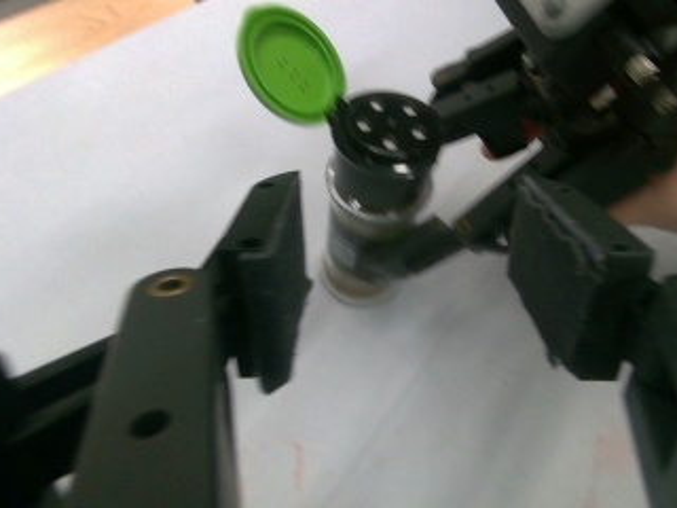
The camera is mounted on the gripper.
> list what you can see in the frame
A small clear shaker jar with a flip-up cap, black gripper jaws in the foreground, another black gripper or arm at the right, part of a hand at the right edge, and a white surface with a wood-coloured patch at the top left.
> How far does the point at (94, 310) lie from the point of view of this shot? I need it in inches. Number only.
9
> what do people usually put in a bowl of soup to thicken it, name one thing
Cornstarch
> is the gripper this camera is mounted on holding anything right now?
No, its jaws are open and empty, though another black gripper is at the object in front of them.
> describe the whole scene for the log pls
A wrist view looks down at a small shaker jar with its green cap flipped open, showing a black top with holes. Open black jaws frame it from the left and right, and a second black gripper reaches in from the upper right. The surface underneath is white with a few faint reddish marks near the bottom.
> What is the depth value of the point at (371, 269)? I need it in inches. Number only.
8
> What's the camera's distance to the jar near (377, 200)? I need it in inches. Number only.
6
